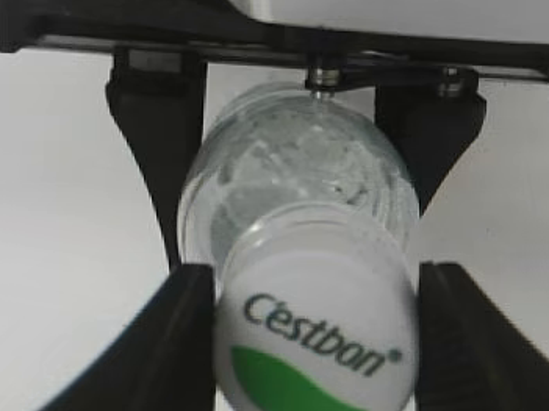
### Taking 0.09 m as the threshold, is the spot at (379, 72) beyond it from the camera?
Yes.

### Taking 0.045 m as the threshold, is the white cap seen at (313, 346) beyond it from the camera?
Yes.

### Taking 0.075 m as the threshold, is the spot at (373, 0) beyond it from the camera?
Yes.

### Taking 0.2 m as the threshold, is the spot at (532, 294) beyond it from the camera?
Yes.

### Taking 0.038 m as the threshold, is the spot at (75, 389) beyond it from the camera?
Yes.

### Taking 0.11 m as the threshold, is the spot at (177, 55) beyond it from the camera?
Yes.

